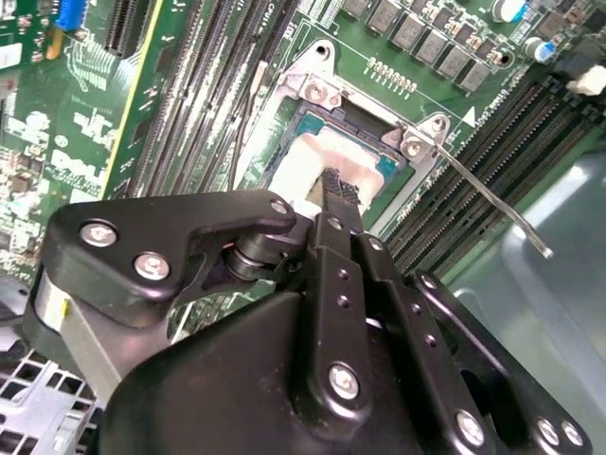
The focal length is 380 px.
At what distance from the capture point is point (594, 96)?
0.438 feet

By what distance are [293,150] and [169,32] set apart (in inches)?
2.40

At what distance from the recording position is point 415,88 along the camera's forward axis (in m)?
0.15

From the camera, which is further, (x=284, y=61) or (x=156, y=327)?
(x=284, y=61)

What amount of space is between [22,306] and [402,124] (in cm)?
23.6

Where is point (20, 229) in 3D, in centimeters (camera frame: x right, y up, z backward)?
(-14.5, -0.2, -19.2)

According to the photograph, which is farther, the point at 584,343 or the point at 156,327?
the point at 584,343

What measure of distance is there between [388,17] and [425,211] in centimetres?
8.4

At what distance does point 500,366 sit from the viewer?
9.4 cm

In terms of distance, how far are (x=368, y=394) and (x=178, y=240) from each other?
0.05 meters

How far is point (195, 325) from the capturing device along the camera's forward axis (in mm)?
223

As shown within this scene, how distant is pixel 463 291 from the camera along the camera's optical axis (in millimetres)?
193

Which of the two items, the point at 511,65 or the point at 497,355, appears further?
the point at 511,65

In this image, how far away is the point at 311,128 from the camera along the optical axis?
0.15 metres

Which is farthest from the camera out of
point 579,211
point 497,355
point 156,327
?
point 579,211

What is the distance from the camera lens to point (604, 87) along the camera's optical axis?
130 millimetres

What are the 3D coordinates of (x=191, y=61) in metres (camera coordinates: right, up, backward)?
(-0.042, 0.063, -0.143)

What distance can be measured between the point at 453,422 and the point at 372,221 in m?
0.12

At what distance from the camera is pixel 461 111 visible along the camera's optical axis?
152mm

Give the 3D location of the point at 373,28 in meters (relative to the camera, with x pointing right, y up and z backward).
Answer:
(0.026, 0.071, -0.134)

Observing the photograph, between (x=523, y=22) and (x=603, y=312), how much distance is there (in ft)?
0.35

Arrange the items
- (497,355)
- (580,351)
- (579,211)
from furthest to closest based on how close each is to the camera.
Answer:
(579,211) > (580,351) > (497,355)

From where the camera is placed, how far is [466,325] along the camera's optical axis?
0.10m
